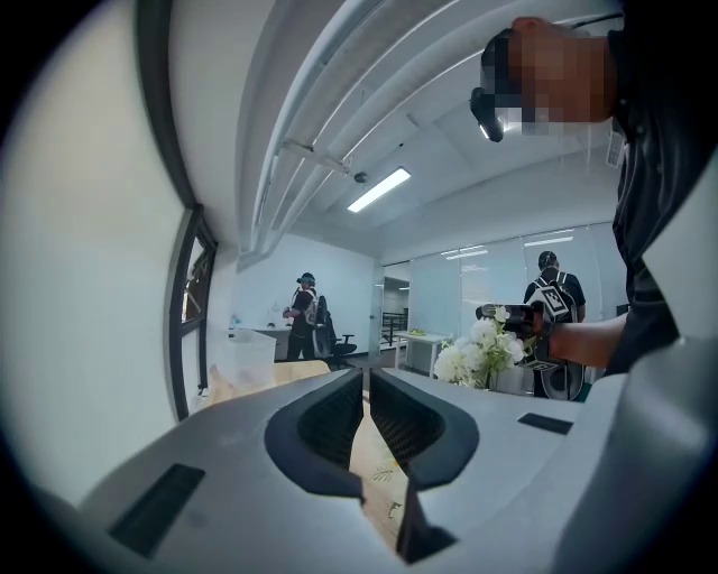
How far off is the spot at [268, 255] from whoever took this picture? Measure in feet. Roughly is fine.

Around 9 feet.

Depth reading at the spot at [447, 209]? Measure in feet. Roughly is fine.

Around 10 feet.

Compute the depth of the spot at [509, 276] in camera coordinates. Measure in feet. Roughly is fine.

Around 7 feet.

